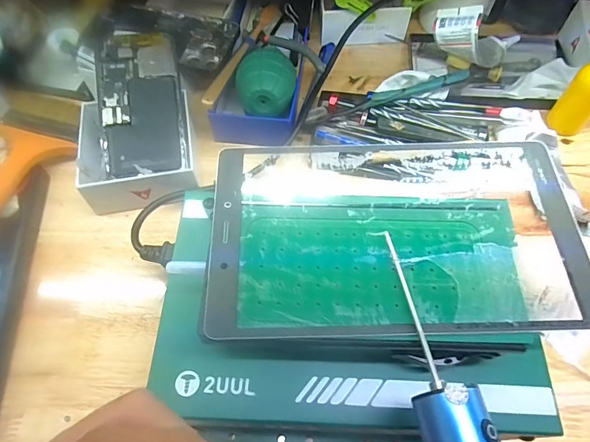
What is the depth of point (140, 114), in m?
0.409
